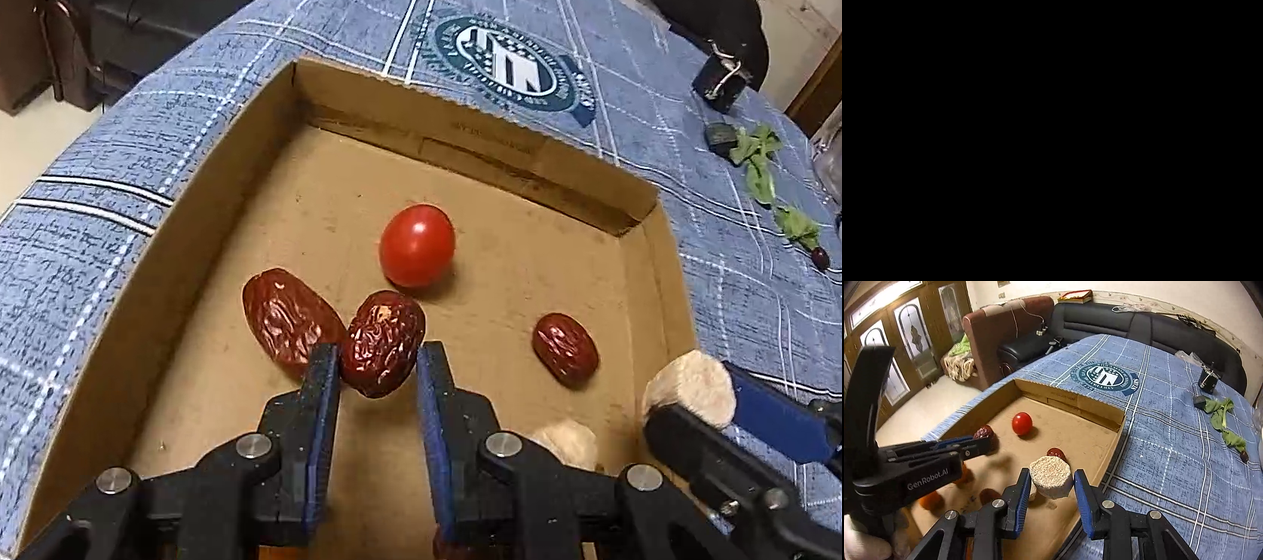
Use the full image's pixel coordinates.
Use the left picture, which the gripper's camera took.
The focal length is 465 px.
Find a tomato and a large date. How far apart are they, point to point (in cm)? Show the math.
Tomato: pixel (416, 244), depth ≈ 16.6 cm
Large date: pixel (285, 316), depth ≈ 14.0 cm
Offset in the image plane ≈ 4.8 cm
Depth offset = 16.6 - 14.0 = 2.6 cm
Distance = √(offset in the image plane² + depth offset²) = √(4.8² + 2.6²) = 5.5 cm
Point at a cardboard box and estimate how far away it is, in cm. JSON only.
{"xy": [577, 188], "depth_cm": 22.1}
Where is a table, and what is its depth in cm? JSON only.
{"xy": [95, 211], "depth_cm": 16.2}
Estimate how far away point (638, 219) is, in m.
0.223
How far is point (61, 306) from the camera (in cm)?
13.7
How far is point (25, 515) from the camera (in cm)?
7.3
